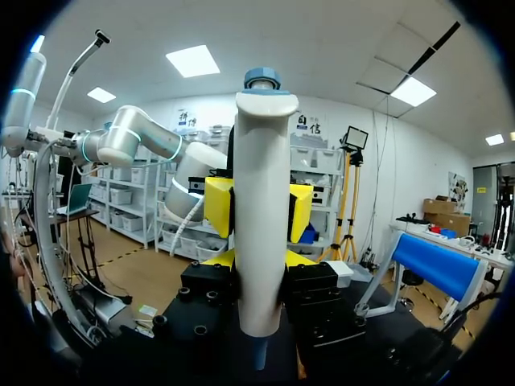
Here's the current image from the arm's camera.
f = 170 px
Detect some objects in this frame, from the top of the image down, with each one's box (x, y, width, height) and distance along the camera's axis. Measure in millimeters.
white storage bin: [206, 140, 23, 14], 1939 mm
white storage bin: [290, 146, 24, 24], 1867 mm
white storage bin: [314, 149, 28, 23], 1818 mm
yellow tripod: [316, 150, 47, 112], 1633 mm
white storage bin: [113, 167, 18, 15], 2171 mm
white storage bin: [131, 168, 15, 16], 2055 mm
white storage bin: [165, 170, 10, 17], 2083 mm
white storage bin: [110, 188, 23, 16], 2154 mm
white storage bin: [122, 214, 21, 18], 2174 mm
blue plastic bin: [299, 223, 17, 21], 1743 mm
white storage bin: [162, 229, 19, 20], 2069 mm
white storage bin: [180, 230, 20, 27], 1946 mm
white storage bin: [196, 237, 32, 24], 2013 mm

